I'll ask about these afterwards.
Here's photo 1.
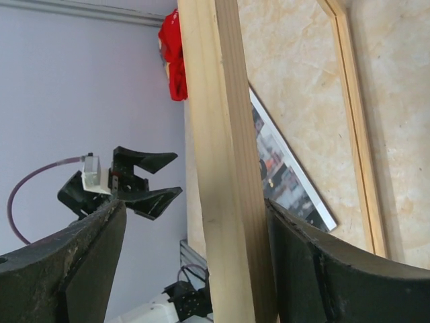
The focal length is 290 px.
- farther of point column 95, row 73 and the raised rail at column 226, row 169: Point column 95, row 73.
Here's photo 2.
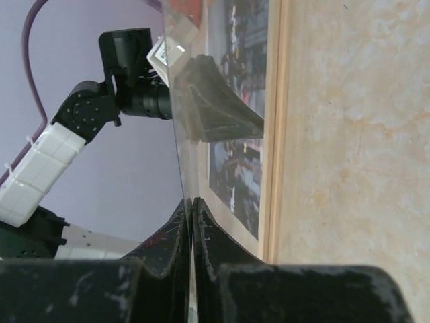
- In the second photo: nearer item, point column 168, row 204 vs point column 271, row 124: Point column 271, row 124.
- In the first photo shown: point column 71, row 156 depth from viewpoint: 827mm.
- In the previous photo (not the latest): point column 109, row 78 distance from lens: 864mm.
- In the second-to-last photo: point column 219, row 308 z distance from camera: 120mm.
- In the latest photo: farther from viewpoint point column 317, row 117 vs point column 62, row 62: Point column 62, row 62.
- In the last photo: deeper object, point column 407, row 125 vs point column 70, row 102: Point column 70, row 102.
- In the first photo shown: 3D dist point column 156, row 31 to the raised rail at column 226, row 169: 929mm.
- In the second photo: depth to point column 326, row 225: 310mm.
